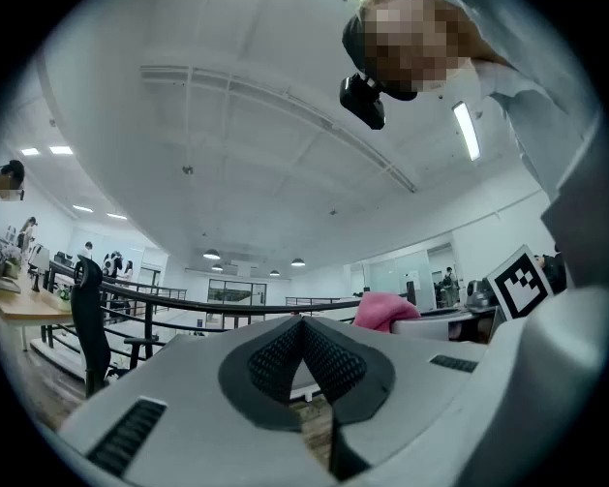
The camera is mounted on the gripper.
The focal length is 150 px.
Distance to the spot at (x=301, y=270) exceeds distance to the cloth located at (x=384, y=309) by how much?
21.7 ft
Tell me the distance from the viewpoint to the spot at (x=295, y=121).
6.1 ft
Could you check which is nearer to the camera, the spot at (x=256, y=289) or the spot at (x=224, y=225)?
The spot at (x=224, y=225)
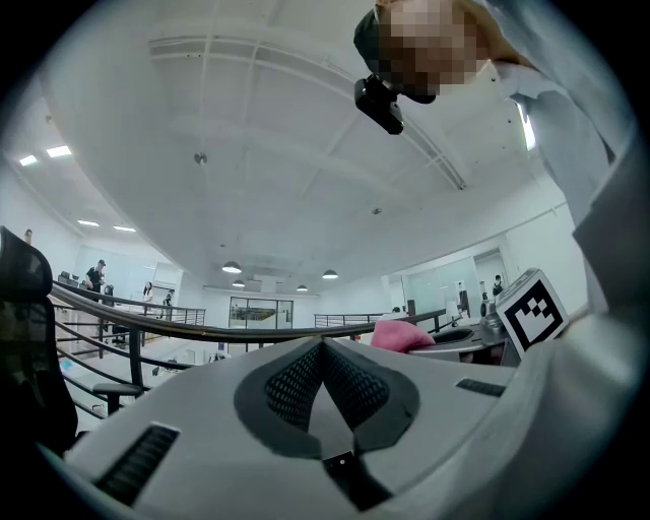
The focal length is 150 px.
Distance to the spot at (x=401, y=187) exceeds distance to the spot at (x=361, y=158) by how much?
1.9 ft
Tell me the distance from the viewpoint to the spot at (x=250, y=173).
8.1 ft
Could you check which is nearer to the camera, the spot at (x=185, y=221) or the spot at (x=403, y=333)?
The spot at (x=403, y=333)
